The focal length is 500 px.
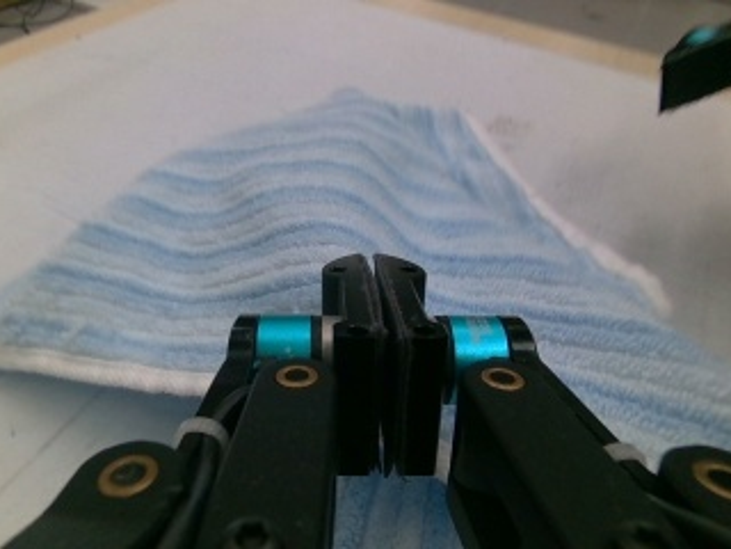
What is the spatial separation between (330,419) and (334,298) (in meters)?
0.04

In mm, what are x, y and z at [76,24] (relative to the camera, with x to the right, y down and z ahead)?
(-227, -197, 365)

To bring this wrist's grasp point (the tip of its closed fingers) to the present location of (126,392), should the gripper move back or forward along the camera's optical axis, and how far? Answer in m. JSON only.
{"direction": "forward", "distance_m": 0.044}

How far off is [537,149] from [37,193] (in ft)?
0.86

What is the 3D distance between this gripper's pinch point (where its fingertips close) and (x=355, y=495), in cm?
6.0

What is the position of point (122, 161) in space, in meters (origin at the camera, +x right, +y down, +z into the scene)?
(-0.123, -0.057, 0.239)

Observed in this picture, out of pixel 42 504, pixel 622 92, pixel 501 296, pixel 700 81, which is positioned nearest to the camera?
pixel 42 504

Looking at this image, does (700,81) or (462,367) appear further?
(700,81)

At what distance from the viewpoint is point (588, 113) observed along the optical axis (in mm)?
325

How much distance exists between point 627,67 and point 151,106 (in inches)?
13.55

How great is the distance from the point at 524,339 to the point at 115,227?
152 millimetres

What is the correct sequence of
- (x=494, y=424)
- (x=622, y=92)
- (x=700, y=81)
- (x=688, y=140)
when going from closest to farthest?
(x=494, y=424), (x=700, y=81), (x=688, y=140), (x=622, y=92)

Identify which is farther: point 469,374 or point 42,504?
point 42,504

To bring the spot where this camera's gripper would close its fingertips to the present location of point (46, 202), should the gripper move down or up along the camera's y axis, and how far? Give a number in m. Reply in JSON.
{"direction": "up", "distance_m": 0.039}

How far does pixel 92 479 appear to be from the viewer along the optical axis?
53 mm

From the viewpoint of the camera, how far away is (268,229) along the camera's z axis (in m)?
0.18

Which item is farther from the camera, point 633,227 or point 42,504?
point 633,227

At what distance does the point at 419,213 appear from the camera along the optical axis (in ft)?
0.68

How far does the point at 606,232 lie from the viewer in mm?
244

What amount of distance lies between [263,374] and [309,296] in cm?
9.3

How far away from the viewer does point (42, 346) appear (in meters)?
0.15

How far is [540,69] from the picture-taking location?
363 mm

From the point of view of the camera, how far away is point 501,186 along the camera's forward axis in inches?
8.82

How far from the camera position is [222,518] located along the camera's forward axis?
48 millimetres

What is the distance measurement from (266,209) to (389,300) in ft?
0.35

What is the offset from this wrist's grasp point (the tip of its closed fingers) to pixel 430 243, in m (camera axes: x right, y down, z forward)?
(0.025, -0.018, 0.084)

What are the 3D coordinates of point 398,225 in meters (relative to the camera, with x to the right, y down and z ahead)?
(0.013, -0.019, 0.199)
